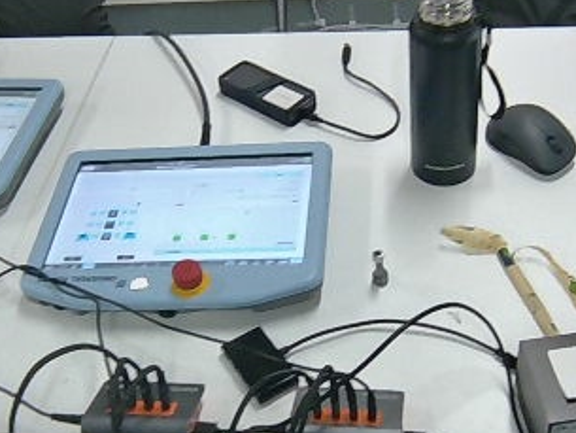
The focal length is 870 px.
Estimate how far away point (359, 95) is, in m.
1.05
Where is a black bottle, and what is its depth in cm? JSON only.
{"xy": [446, 31], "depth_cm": 80.0}
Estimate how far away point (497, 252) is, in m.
0.85
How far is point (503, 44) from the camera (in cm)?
109.7
